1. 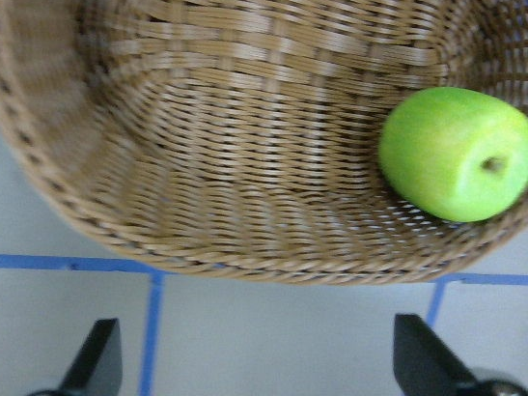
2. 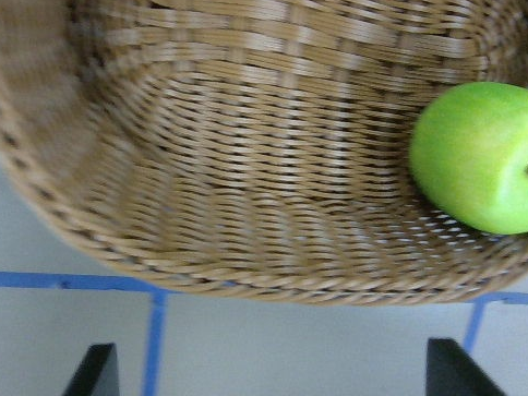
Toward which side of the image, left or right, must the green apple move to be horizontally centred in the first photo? left
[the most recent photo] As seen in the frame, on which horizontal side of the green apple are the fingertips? left
